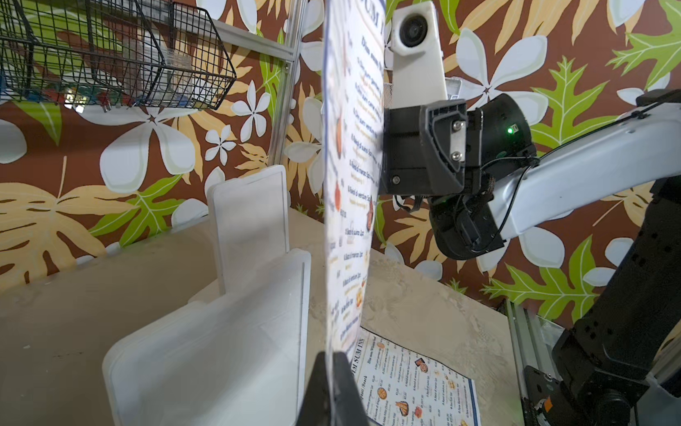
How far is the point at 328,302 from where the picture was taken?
0.277 feet

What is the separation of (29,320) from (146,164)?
0.28 meters

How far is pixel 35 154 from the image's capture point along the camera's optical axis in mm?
371

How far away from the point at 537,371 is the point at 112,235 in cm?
82.2

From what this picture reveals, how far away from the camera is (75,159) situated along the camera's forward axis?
41.4 cm

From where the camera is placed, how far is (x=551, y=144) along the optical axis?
576 millimetres

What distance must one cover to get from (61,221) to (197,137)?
0.898ft

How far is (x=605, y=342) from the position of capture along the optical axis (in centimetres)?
34.7

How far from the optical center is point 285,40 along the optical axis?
73.2cm

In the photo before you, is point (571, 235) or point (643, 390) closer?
point (643, 390)

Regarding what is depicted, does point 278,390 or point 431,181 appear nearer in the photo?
point 431,181

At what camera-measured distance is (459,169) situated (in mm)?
201

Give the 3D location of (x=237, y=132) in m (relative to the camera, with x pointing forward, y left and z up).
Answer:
(0.702, 0.268, 0.194)

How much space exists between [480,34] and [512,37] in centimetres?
5.9

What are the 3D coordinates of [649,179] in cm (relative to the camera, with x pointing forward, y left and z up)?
(26.5, -28.8, 3.0)

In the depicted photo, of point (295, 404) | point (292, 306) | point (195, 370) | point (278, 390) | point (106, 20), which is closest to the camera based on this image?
point (195, 370)

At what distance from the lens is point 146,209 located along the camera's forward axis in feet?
1.81

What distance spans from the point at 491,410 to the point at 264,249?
0.42 metres

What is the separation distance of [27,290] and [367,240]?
1.774 ft

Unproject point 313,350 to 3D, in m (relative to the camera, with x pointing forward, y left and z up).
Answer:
(0.431, 0.043, -0.202)

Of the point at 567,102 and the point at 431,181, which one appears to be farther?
the point at 567,102

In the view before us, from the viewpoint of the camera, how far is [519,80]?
1.865 ft

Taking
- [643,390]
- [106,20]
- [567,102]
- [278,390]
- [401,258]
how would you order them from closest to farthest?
1. [278,390]
2. [643,390]
3. [106,20]
4. [567,102]
5. [401,258]
